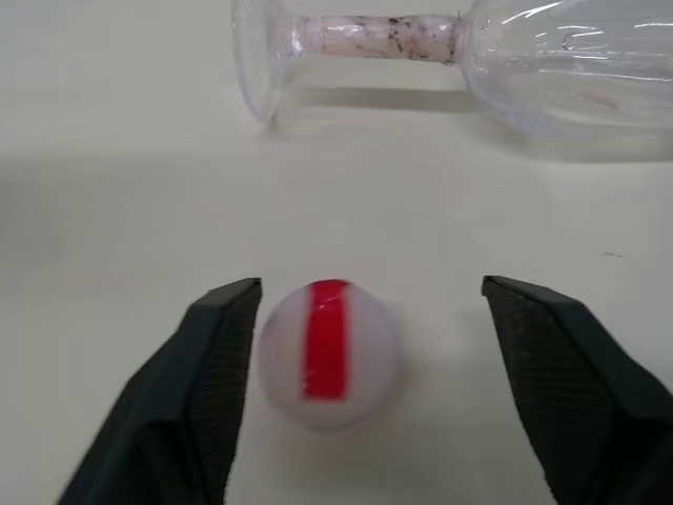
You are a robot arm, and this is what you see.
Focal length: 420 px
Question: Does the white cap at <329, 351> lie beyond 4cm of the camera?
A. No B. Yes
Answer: B.

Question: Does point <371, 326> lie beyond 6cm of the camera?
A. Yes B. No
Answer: A.

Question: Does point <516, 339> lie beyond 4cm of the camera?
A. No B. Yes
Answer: B.

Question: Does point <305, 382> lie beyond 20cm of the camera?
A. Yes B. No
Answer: B.

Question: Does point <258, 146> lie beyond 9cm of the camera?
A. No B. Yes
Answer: B.

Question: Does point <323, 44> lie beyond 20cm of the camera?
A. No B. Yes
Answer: A.

